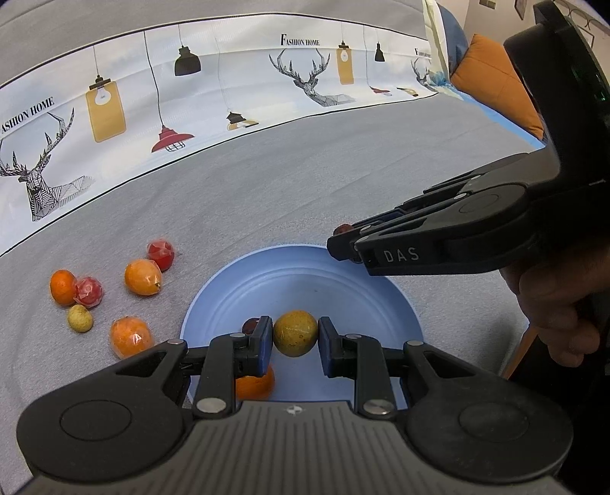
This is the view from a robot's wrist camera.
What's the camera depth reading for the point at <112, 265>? 27.0 centimetres.
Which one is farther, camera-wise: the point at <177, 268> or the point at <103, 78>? It would be the point at <103, 78>.
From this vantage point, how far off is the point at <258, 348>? I'd say 10.7 centimetres.
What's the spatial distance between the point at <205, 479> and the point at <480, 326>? They're about 31.7 centimetres apart.
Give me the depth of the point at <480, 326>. I'd say 26.4 centimetres.
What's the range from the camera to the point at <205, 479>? Somewhere near 3.8 centimetres.
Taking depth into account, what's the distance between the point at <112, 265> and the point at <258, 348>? Around 25.4 centimetres, point to point.
